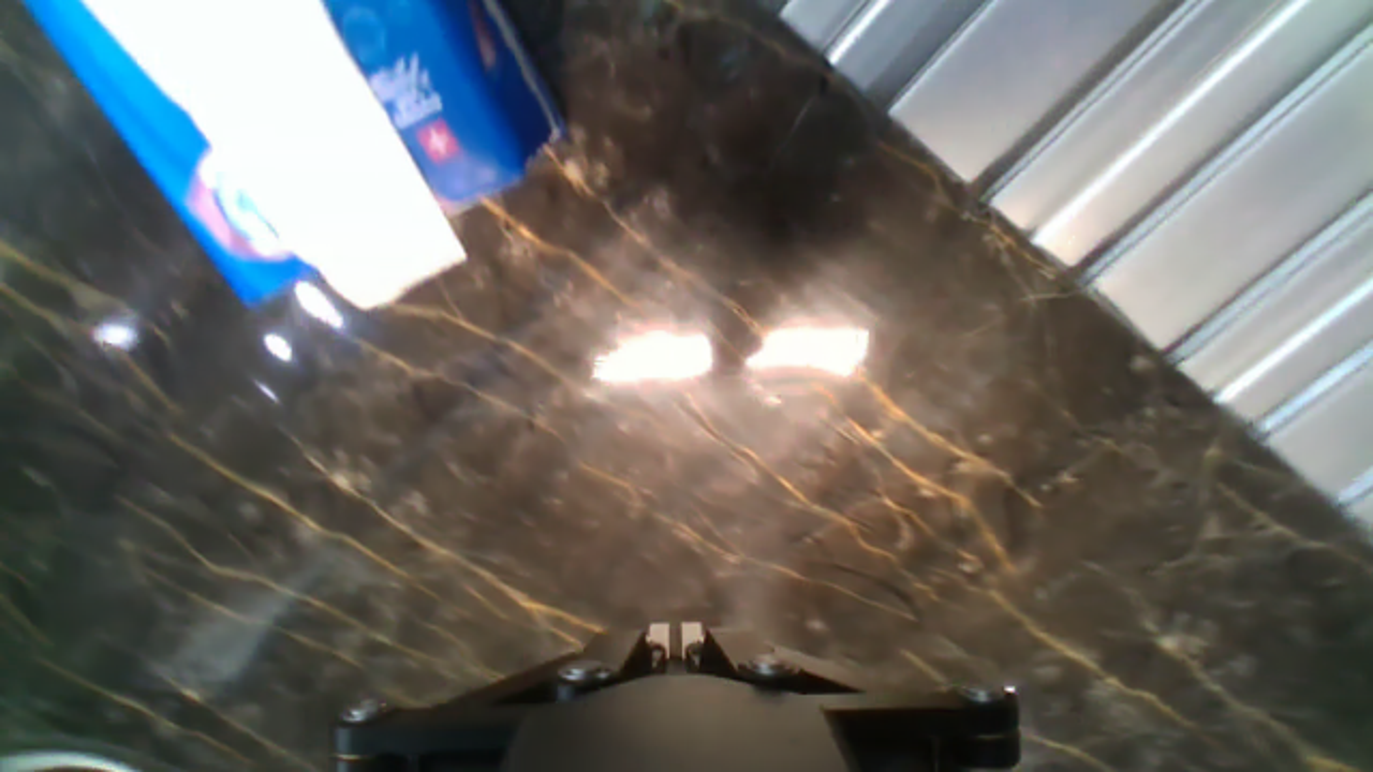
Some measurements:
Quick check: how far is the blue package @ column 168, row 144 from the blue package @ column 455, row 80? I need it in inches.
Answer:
3.1
